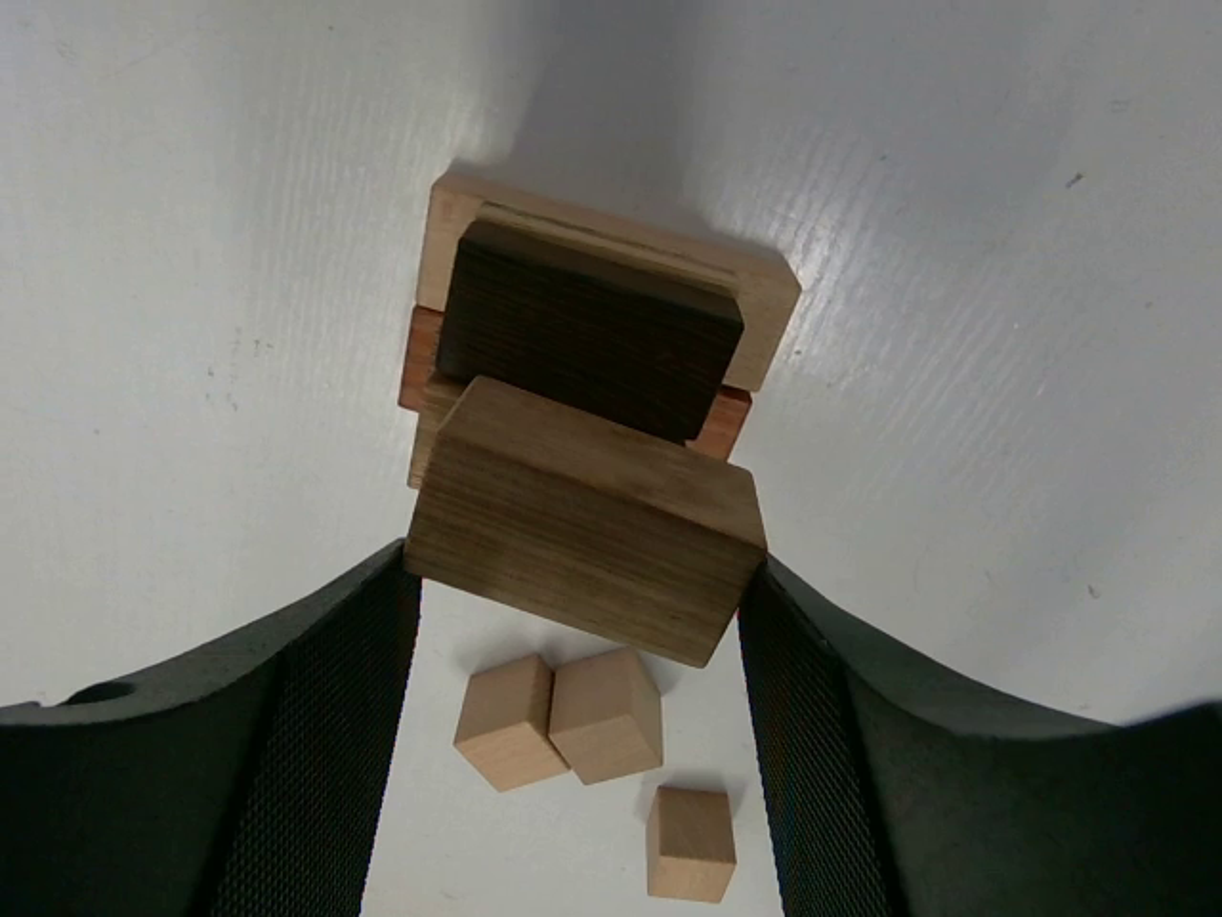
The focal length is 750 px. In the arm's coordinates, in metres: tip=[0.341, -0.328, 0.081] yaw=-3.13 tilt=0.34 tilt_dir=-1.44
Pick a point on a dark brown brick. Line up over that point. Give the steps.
Dark brown brick: at (589, 329)
Spot straight below the gripper: (578, 552)
Error right in the picture ≈ 0.000 m
Error up in the picture ≈ 0.038 m
Picture right, in the arm's axes = (cos(yaw), sin(yaw)) = (cos(-3.13), sin(-3.13)) = (-1.000, -0.012)
Picture up, in the arm's axes = (-sin(yaw), cos(yaw)) = (0.012, -1.000)
Move = error right × picture right + error up × picture up = 0.000 × (-1.000, -0.012) + 0.038 × (0.012, -1.000) = (0.000, -0.038) m
New position = tip + move = (0.341, -0.328) + (0.000, -0.038) = (0.341, -0.366) m
Distance to move = √(0.000² + (-0.038)²) = 0.038 m
Already lined up (within 0.02 m)? 0.038 ≥ 0.02, so no
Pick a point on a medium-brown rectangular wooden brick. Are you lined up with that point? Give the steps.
Medium-brown rectangular wooden brick: at (583, 535)
Spot straight below the gripper: (578, 552)
Error right in the picture ≈ 0.002 m
Error up in the picture ≈ 0.016 m
Picture right, in the arm's axes = (cos(yaw), sin(yaw)) = (cos(-3.13), sin(-3.13)) = (-1.000, -0.012)
Picture up, in the arm's axes = (-sin(yaw), cos(yaw)) = (0.012, -1.000)
Move = error right × picture right + error up × picture up = 0.002 × (-1.000, -0.012) + 0.016 × (0.012, -1.000) = (-0.002, -0.016) m
New position = tip + move = (0.341, -0.328) + (-0.002, -0.016) = (0.339, -0.344) m
Distance to move = √((-0.002)² + (-0.016)²) = 0.016 m
Lined up (within 0.02 m)? 0.016 < 0.02, so yes
